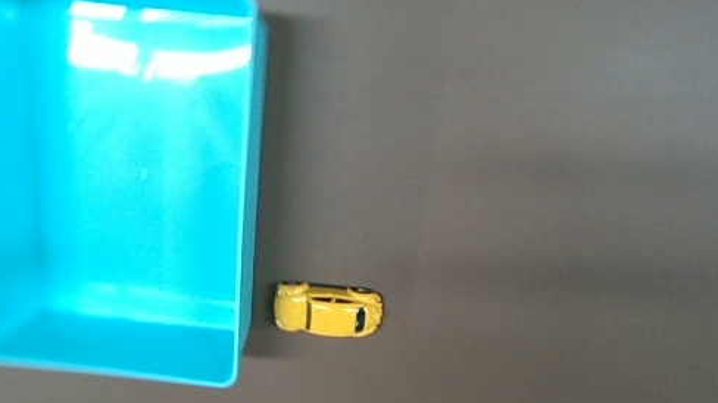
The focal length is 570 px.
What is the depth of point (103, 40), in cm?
51.7
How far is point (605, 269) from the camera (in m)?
0.559
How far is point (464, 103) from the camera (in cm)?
52.0
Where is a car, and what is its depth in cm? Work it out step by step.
Pixel: (328, 311)
Edges: (273, 306), (382, 315)
Span in pixels = √((382 − 273)² + (315 − 306)²) = 109 px
Physical span ≈ 10.6 cm
Distance from the camera = focal length × physical span ÷ span in pixels = 570 × 10.6 ÷ 109 = 55.4 cm
